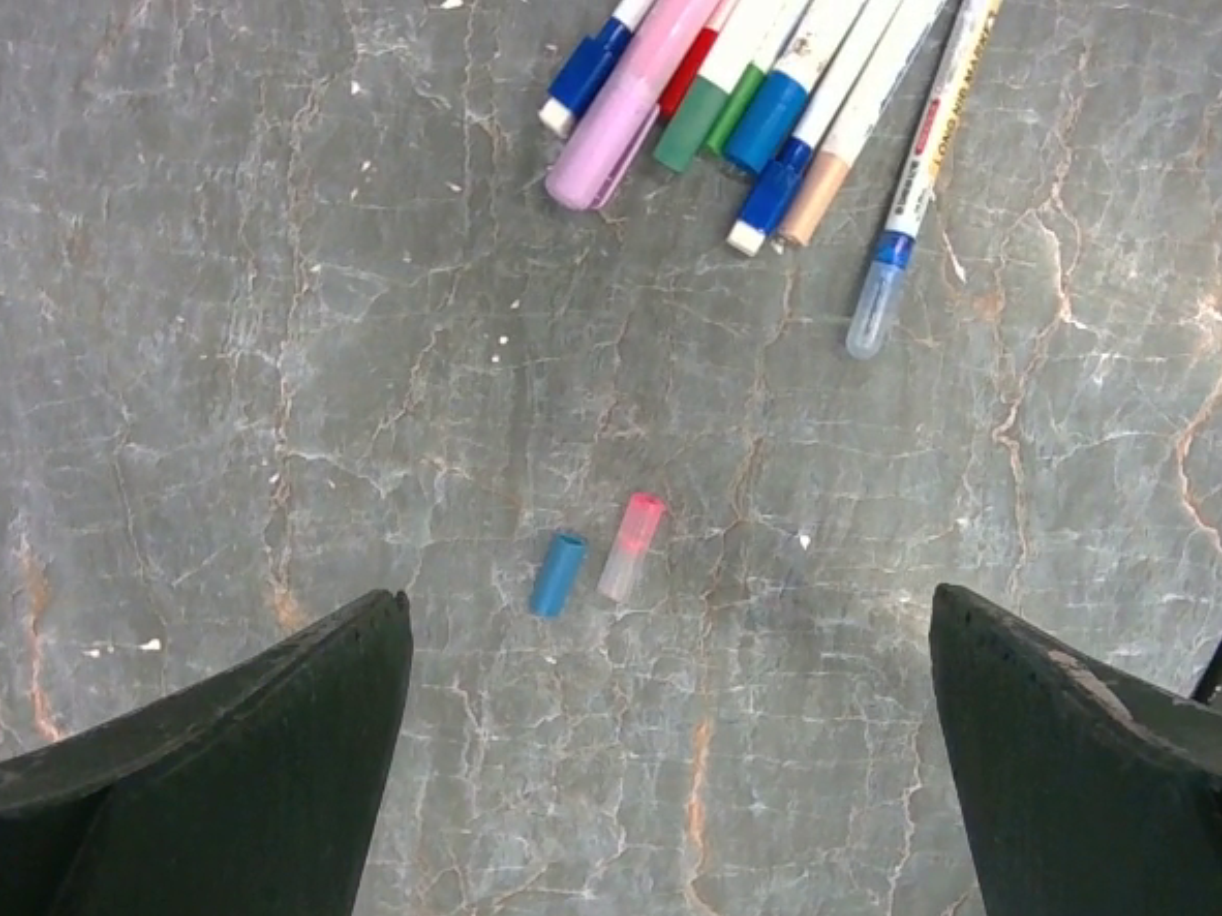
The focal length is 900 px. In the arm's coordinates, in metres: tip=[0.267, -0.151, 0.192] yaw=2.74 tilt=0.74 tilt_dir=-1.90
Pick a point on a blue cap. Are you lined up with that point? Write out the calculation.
Blue cap: at (563, 559)
Where the gripper would land if lowered vertically: (706, 475)
Offset right in the image ≈ -0.052 m
Offset up in the image ≈ -0.030 m
Image right, in the arm's axes = (cos(yaw), sin(yaw)) = (cos(2.74), sin(2.74)) = (-0.920, 0.391)
Image up, in the arm's axes = (-sin(yaw), cos(yaw)) = (-0.391, -0.920)
Move = offset right · image right + offset up · image up = -0.052 · (-0.920, 0.391) + (-0.030) · (-0.391, -0.920) = (0.060, 0.007) m
Goal = tip + move = (0.267, -0.151) + (0.060, 0.007) = (0.327, -0.144) m
Length of the move = √(0.060² + 0.007²) = 0.060 m
Lined up (within 0.02 m)? 0.060 ≥ 0.02, so no
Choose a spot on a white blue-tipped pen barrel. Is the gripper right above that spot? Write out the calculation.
White blue-tipped pen barrel: at (886, 280)
Where the gripper would land if lowered vertically: (706, 475)
Offset right in the image ≈ 0.061 m
Offset up in the image ≈ 0.068 m
Image right, in the arm's axes = (cos(yaw), sin(yaw)) = (cos(2.74), sin(2.74)) = (-0.920, 0.391)
Image up, in the arm's axes = (-sin(yaw), cos(yaw)) = (-0.391, -0.920)
Move = offset right · image right + offset up · image up = 0.061 · (-0.920, 0.391) + 0.068 · (-0.391, -0.920) = (-0.083, -0.039) m
Goal = tip + move = (0.267, -0.151) + (-0.083, -0.039) = (0.184, -0.190) m
Length of the move = √((-0.083)² + (-0.039)²) = 0.092 m
Lined up (within 0.02 m)? 0.092 ≥ 0.02, so no
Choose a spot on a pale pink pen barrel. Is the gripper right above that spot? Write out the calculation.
Pale pink pen barrel: at (606, 141)
Where the gripper would land if lowered vertically: (706, 475)
Offset right in the image ≈ -0.032 m
Offset up in the image ≈ 0.113 m
Image right, in the arm's axes = (cos(yaw), sin(yaw)) = (cos(2.74), sin(2.74)) = (-0.920, 0.391)
Image up, in the arm's axes = (-sin(yaw), cos(yaw)) = (-0.391, -0.920)
Move = offset right · image right + offset up · image up = -0.032 · (-0.920, 0.391) + 0.113 · (-0.391, -0.920) = (-0.015, -0.116) m
Goal = tip + move = (0.267, -0.151) + (-0.015, -0.116) = (0.252, -0.267) m
Length of the move = √((-0.015)² + (-0.116)²) = 0.117 m
Lined up (within 0.02 m)? 0.117 ≥ 0.02, so no
